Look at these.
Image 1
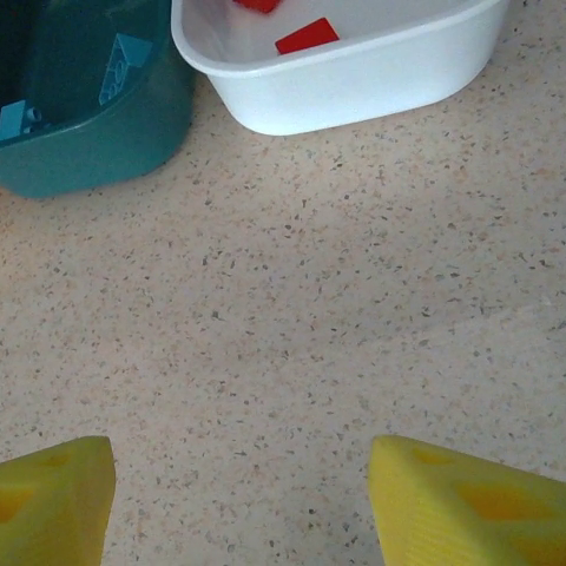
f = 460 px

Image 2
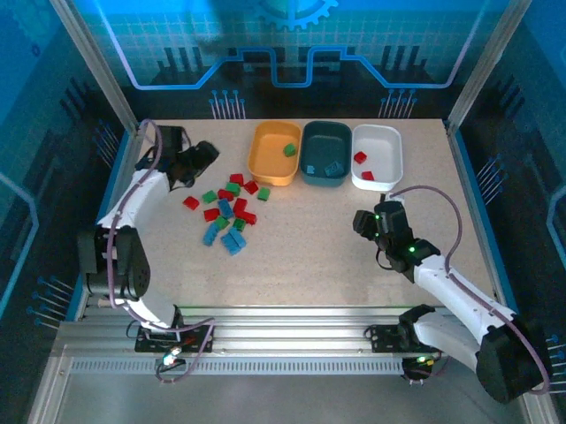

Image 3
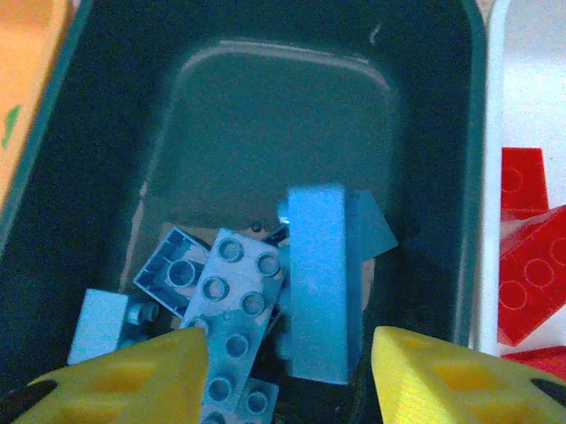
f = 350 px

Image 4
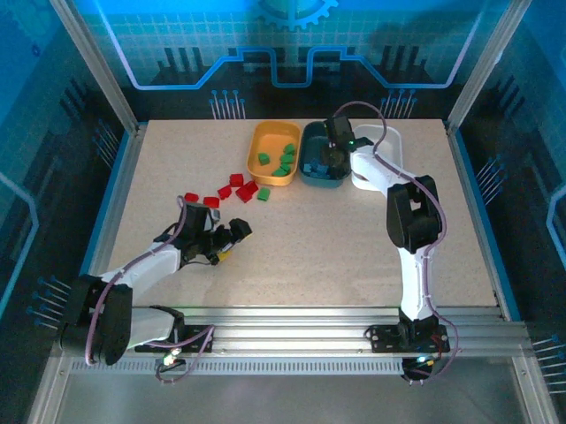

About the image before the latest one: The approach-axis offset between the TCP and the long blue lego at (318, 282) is 2.2cm.
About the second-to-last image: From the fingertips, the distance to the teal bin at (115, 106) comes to 14.2cm.
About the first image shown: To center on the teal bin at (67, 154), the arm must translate left.
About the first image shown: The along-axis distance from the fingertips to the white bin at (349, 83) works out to 16.2cm.
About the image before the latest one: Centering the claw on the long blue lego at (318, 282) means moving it 1.0cm to the right and 0.4cm up.
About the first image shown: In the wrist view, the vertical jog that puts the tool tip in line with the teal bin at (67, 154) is 2.7cm up.
